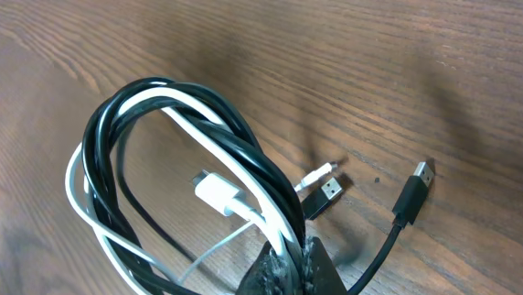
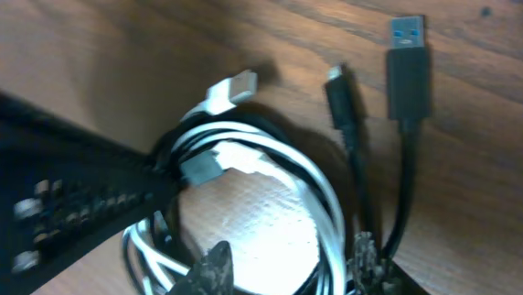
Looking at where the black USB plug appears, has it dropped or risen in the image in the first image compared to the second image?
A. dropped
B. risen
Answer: A. dropped
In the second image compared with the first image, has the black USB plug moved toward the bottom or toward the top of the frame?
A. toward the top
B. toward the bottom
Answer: A. toward the top
